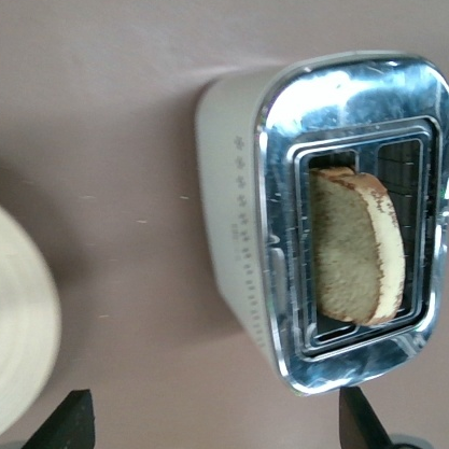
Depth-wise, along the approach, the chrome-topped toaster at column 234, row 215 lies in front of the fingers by 16 centimeters.
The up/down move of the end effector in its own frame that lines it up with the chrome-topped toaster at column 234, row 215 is 6 centimeters up.
